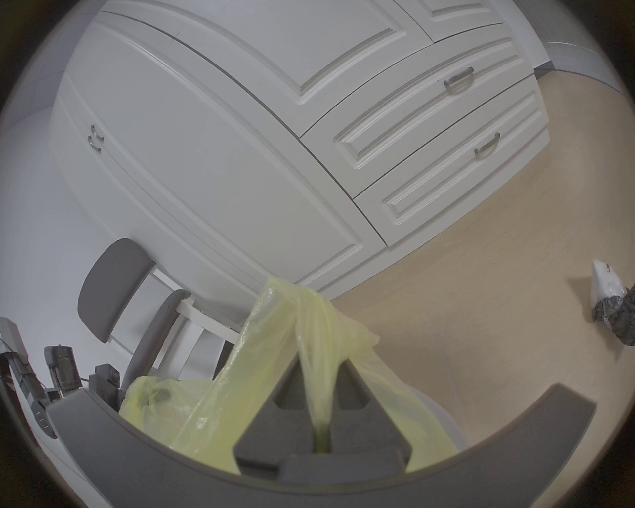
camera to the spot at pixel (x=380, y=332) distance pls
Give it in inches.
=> 16.2in
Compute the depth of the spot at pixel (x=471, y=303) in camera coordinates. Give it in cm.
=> 28.4cm
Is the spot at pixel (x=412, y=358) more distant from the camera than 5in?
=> yes
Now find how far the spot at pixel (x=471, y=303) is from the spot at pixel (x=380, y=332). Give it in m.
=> 0.231m
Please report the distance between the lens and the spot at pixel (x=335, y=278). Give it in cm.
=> 55.0cm
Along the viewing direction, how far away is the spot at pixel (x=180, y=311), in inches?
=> 10.6in
